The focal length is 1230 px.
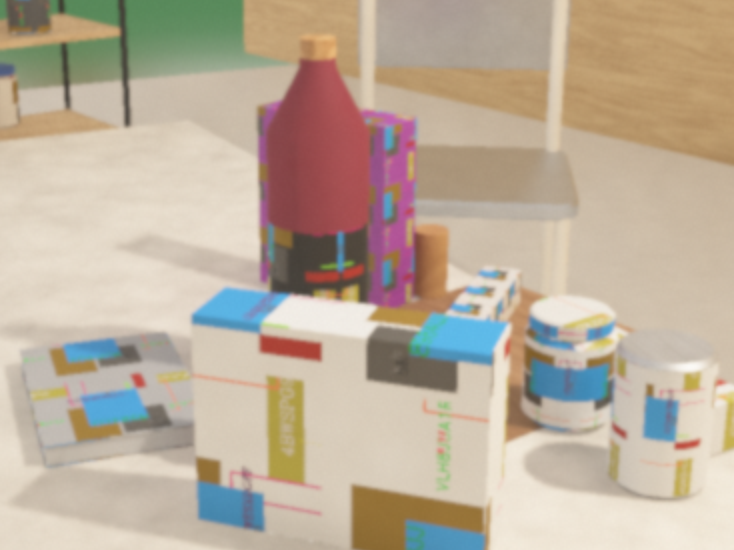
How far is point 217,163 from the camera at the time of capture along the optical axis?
6.061ft

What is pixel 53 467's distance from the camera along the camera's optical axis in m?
0.963

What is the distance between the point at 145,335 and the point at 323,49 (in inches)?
13.57

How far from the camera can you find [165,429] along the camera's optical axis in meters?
0.987

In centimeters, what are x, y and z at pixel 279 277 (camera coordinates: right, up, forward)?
(-7.5, -0.2, 104.7)

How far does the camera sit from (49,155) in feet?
6.189

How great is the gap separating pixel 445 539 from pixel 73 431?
326mm

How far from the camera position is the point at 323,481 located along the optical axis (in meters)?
0.850

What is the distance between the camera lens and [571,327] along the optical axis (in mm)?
996

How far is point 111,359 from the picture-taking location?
3.656 feet

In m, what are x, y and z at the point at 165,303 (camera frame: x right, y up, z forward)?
(-0.214, -0.030, 1.299)

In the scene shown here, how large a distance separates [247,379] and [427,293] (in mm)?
494

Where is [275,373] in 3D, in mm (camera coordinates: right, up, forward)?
(-63, -66, 834)

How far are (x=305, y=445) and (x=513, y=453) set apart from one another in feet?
0.729

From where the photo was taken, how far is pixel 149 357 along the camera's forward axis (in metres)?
1.120

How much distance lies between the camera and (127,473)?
95.7 centimetres

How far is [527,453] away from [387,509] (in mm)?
195
